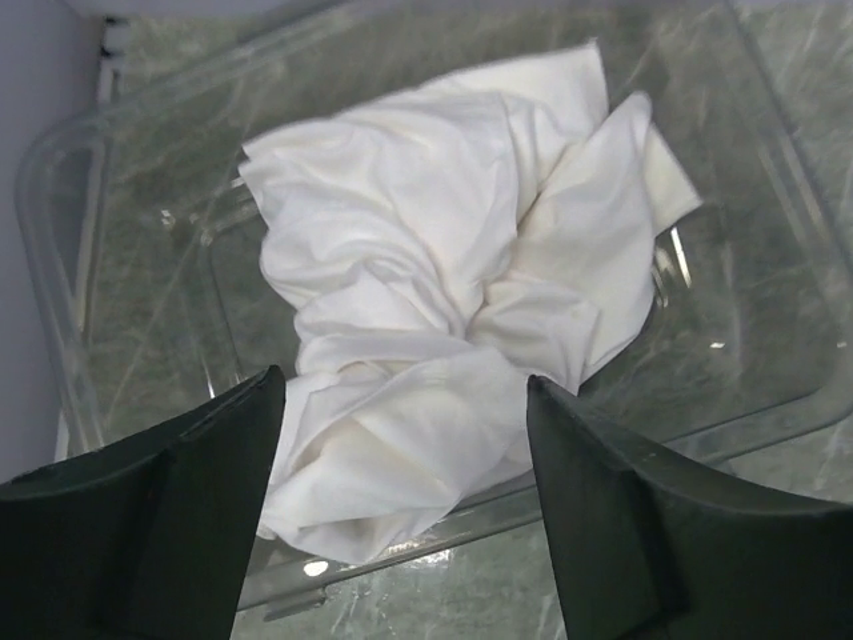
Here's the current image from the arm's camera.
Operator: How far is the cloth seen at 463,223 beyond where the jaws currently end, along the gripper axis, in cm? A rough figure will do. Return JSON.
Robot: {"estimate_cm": 17}
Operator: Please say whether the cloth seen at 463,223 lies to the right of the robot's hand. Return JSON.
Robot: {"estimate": true}
